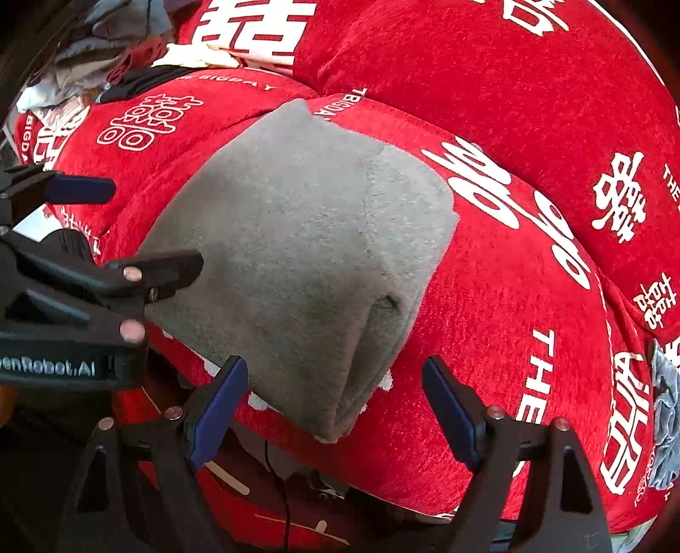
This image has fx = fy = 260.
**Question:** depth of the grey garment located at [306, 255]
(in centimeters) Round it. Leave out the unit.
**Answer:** 16

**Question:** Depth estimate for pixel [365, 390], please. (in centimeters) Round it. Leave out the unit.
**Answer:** 15

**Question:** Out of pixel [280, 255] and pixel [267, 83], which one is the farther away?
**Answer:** pixel [267, 83]

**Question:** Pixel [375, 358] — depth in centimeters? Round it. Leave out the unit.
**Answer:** 15

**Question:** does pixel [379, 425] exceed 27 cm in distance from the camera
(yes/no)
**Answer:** No

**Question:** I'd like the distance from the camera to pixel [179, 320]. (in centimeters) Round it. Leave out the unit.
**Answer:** 15

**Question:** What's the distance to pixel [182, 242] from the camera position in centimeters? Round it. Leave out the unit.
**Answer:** 16

